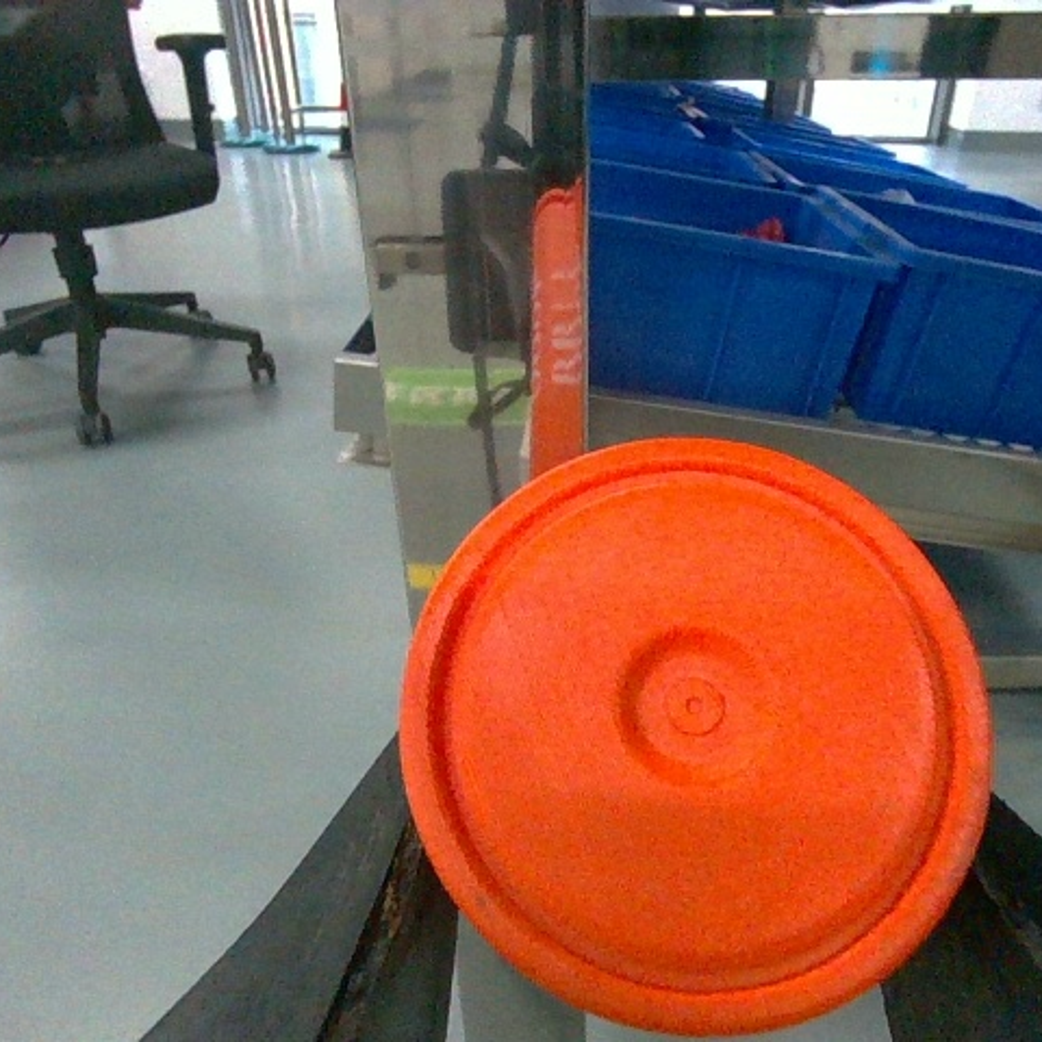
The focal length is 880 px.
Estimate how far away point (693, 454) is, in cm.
7.0
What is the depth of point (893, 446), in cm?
83.2
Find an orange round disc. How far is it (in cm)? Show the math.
Pixel: (697, 710)
Edges: (402, 736), (990, 736)
Size in pixels = 990 - 402 = 588 px
Physical size ≈ 4.5 cm
Distance = focal length * physical size / size in pixels = 880 * 4.5 / 588 = 6.7 cm
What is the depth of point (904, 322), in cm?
81.8
